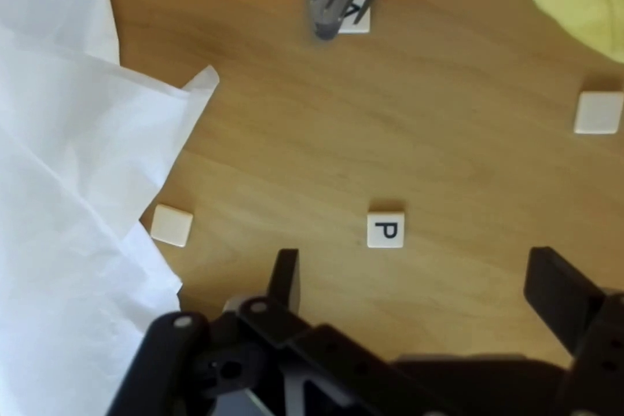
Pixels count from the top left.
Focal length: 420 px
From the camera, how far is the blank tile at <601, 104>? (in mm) approx. 192 millimetres
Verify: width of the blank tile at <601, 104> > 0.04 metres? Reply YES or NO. NO
